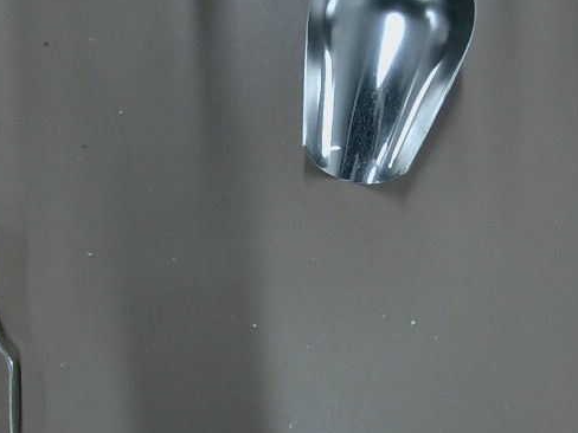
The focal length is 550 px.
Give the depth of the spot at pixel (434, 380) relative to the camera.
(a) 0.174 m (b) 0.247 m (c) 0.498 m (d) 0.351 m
(d)

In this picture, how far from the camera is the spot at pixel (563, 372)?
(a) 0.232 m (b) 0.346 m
(b)

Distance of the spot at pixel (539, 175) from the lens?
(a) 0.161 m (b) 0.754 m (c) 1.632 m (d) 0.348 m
(d)

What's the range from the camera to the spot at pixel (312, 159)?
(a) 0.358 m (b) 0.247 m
(a)

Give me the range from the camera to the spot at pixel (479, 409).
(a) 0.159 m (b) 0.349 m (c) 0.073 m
(b)

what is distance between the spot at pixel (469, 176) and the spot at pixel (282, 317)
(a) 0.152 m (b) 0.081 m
(a)

